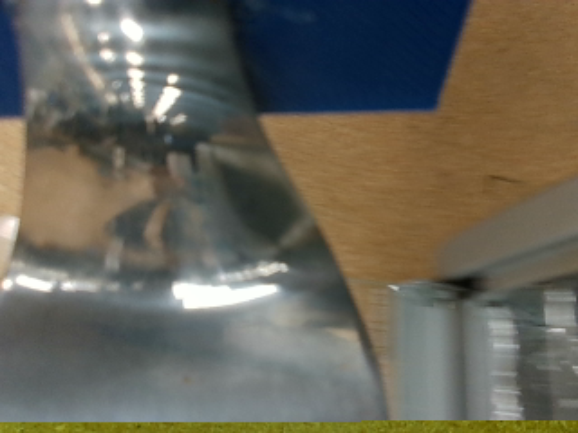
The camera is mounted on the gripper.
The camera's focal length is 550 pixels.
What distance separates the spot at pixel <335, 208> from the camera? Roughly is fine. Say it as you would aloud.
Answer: Twelve inches.
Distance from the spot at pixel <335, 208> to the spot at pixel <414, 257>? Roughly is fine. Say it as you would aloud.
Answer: Two inches.
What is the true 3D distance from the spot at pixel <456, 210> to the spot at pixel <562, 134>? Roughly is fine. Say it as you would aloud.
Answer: Four inches.
